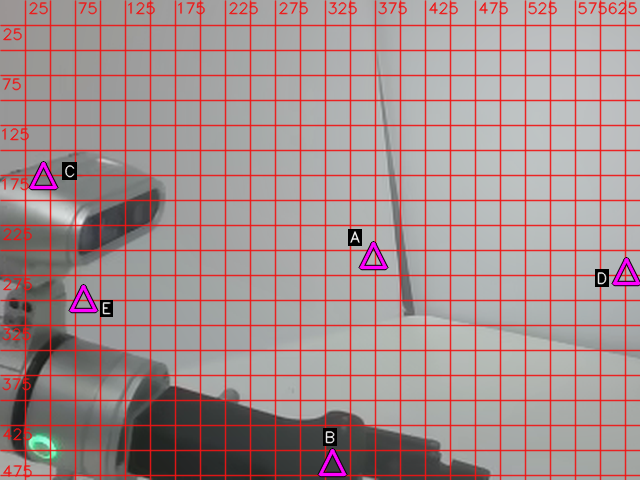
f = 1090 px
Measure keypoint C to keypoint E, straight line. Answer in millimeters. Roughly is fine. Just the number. 444
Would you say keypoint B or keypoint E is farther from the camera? keypoint E
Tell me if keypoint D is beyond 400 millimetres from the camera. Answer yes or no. Yes
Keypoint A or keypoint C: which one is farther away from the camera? keypoint A
